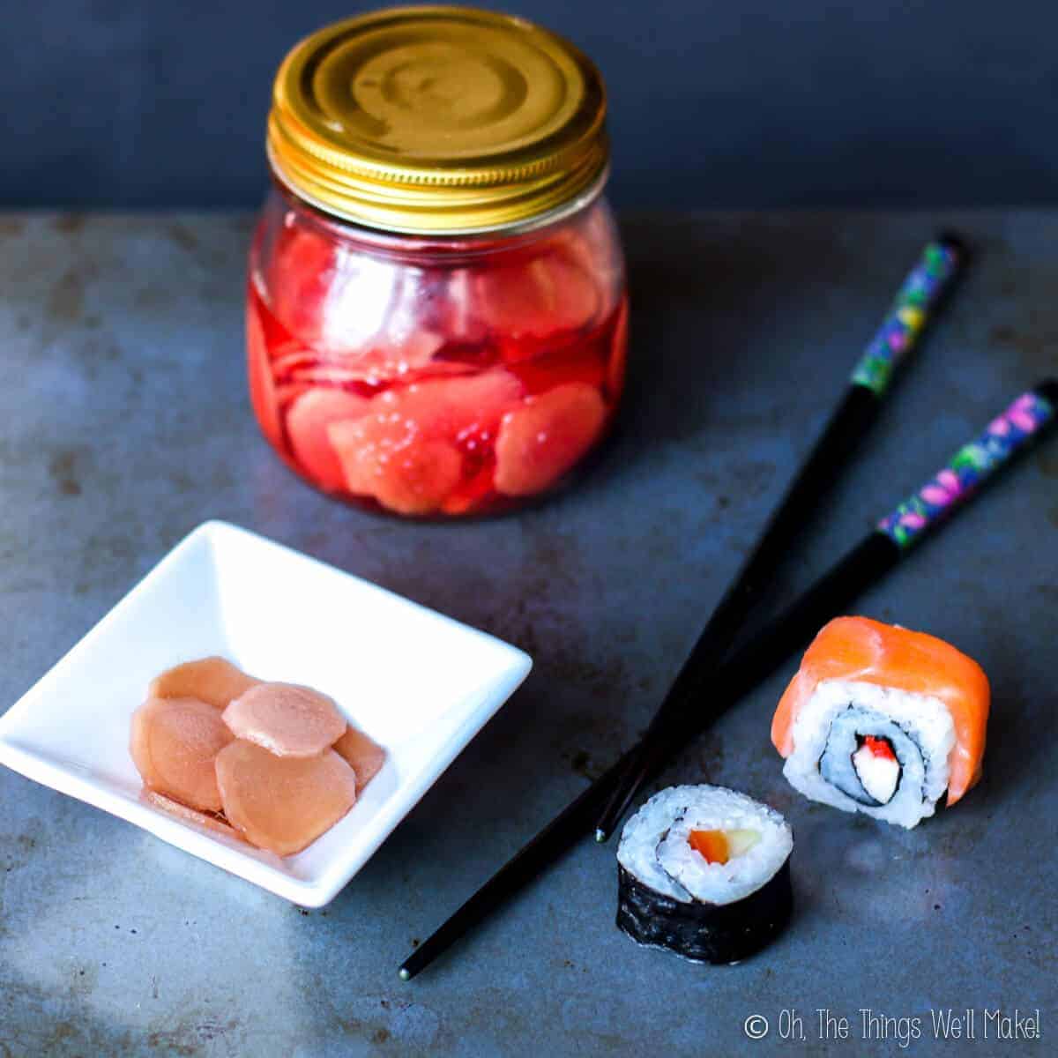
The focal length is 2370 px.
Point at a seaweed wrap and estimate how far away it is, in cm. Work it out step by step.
Pixel: (704, 874)
Edge pixels: (619, 866), (788, 882)
Apparent size = √((788 − 619)² + (882 − 866)²) = 170 px
Actual size ≈ 3.3 cm
Distance from the camera = focal length × actual size / apparent size = 2370 × 3.3 / 170 = 46.0 cm
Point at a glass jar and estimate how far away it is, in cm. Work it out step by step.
Pixel: (437, 265)
Edge pixels: (437, 515), (441, 7)
Apparent size = √((441 − 437)² + (515 − 7)²) = 508 px
Actual size ≈ 11.4 cm
Distance from the camera = focal length × actual size / apparent size = 2370 × 11.4 / 508 = 53.2 cm
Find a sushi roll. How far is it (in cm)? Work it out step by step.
Pixel: (883, 720)
Edge pixels: (778, 708), (983, 735)
Apparent size = √((983 − 778)² + (735 − 708)²) = 207 px
Actual size ≈ 4.2 cm
Distance from the camera = focal length × actual size / apparent size = 2370 × 4.2 / 207 = 48.1 cm
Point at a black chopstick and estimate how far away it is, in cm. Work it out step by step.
Pixel: (803, 491)
Edge pixels: (596, 838), (956, 237)
Apparent size = √((956 − 596)² + (838 − 237)²) = 701 px
Actual size ≈ 17.1 cm
Distance from the camera = focal length × actual size / apparent size = 2370 × 17.1 / 701 = 57.8 cm
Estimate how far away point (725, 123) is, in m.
0.770
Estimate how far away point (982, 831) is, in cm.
49.8
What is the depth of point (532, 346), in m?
0.529
